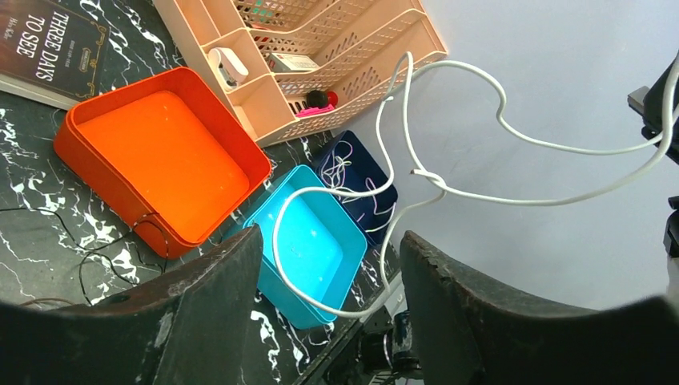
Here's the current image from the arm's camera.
Prompt: what side of the gripper is the orange tray at column 154, row 143 on, horizontally speaking, in this image?
Response: left

Prompt: The location of the book at column 53, row 42: how do I move the orange tray at column 154, row 143 there, using the camera's left/right, up/down and forward/back?
Response: left 3.6 in; up 4.3 in; back 2.0 in

